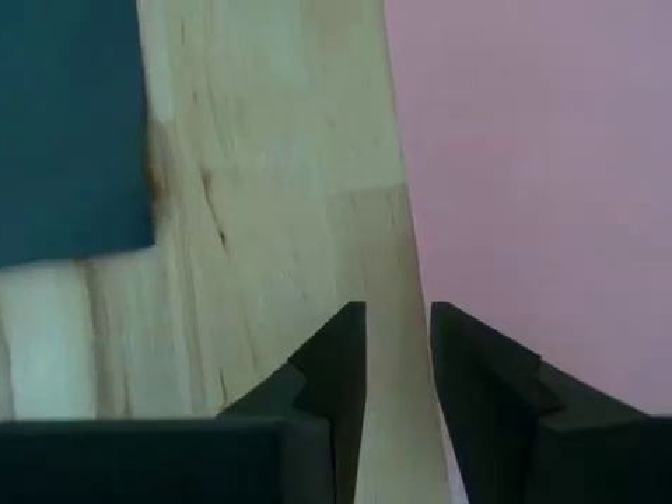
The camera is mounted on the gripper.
- Distance of point (x=269, y=63) from the lens in mm?
- about 141 millimetres
- distance point (x=455, y=224) and point (x=132, y=128)
Give it in mm.
- about 104 millimetres
- What's the distance between point (x=125, y=226) and point (x=4, y=93) in mm?
- about 61 millimetres
